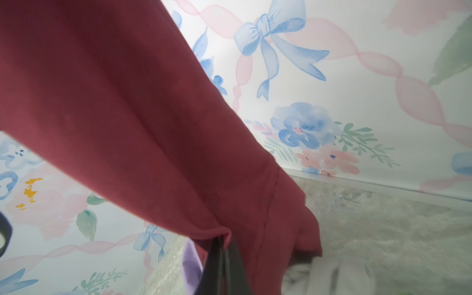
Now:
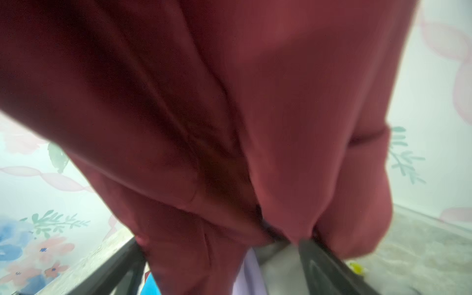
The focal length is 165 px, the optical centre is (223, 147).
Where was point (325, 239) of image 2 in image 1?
moved
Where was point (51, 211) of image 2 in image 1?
[95, 273]
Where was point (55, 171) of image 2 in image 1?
[88, 240]
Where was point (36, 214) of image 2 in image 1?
[84, 281]
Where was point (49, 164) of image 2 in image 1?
[81, 236]
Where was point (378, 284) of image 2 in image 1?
[378, 266]
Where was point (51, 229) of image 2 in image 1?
[99, 288]
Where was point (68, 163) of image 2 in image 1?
[96, 229]
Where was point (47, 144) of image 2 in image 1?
[75, 221]
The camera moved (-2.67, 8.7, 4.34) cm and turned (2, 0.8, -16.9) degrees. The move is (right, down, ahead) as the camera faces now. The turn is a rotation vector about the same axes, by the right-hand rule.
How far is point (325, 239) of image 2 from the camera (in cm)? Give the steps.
In image 1: it moved, so can't triangulate
Depth by eye: about 8.2 cm
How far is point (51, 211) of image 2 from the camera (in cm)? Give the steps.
In image 1: (95, 273)
Lens distortion: small, but non-square pixels can throw off triangulation
Depth by eye: about 44.1 cm
